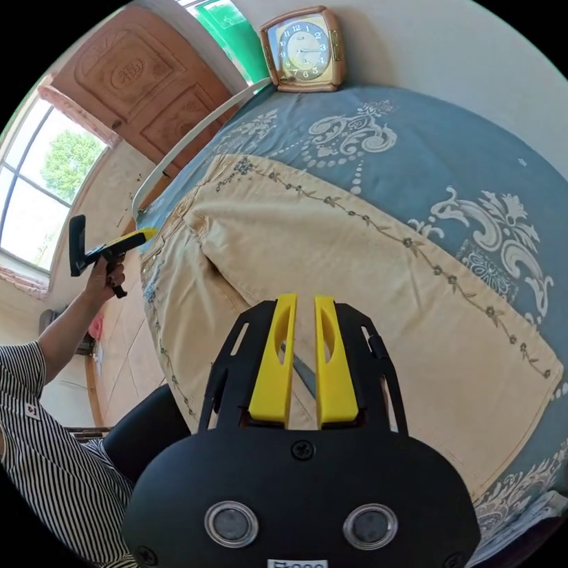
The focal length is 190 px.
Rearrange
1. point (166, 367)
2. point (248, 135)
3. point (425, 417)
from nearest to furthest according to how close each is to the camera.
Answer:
point (425, 417) → point (166, 367) → point (248, 135)

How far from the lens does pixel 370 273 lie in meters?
0.27

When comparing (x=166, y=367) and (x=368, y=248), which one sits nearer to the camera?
(x=368, y=248)

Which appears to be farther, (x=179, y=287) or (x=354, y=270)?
(x=179, y=287)

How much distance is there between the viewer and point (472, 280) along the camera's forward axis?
0.20 meters

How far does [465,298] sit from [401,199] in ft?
0.67

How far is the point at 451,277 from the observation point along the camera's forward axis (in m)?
0.22

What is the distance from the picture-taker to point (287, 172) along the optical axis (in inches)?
16.25

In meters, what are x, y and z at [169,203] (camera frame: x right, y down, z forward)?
(-0.482, -0.340, 0.708)

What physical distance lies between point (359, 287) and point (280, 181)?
299 mm

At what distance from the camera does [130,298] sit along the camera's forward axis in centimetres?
199.4

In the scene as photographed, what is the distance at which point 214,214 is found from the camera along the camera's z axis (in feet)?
1.57

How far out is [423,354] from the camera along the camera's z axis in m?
0.21

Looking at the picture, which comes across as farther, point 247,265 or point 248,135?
point 248,135

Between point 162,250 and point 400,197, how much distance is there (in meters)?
0.66

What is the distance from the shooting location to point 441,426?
159mm

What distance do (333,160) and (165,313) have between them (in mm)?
550

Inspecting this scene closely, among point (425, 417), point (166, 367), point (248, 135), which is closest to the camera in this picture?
point (425, 417)

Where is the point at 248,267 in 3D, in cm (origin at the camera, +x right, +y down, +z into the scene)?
(-6.8, -3.3, 36.8)

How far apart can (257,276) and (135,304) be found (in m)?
2.28

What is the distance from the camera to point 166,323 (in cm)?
42.8

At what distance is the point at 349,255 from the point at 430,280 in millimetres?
132

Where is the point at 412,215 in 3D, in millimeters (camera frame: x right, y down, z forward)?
(217, -124, 279)
